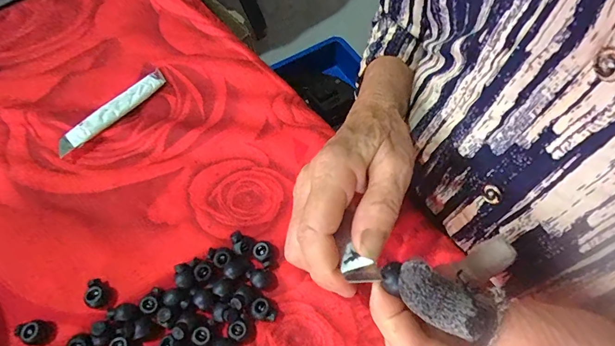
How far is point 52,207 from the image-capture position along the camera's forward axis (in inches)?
11.71

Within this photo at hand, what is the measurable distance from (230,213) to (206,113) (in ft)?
0.33

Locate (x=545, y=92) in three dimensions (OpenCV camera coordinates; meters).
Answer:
(0.111, -0.038, 0.173)

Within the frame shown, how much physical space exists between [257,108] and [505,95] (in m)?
0.20

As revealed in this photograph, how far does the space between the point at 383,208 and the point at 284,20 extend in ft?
5.43

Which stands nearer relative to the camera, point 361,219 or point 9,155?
point 361,219

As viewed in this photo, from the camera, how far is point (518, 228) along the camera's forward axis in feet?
0.70

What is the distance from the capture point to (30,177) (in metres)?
0.31

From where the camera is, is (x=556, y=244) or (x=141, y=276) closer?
(x=556, y=244)

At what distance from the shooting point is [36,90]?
345 millimetres

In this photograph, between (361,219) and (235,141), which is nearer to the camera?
(361,219)

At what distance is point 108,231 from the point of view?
0.28 metres

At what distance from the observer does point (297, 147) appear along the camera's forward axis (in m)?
0.31

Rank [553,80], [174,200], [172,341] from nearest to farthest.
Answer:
[553,80]
[172,341]
[174,200]

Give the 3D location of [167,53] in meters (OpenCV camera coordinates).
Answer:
(-0.139, -0.119, 0.369)

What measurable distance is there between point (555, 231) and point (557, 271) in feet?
0.08

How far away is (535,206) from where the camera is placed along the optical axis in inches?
7.88

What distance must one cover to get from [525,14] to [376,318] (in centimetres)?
16.1

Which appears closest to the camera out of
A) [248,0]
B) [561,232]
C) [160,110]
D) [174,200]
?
[561,232]

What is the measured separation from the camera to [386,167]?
205mm

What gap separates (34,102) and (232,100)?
17.8cm

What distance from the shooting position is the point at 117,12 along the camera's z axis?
0.40 meters

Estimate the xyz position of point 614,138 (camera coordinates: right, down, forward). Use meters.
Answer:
(0.129, -0.015, 0.156)
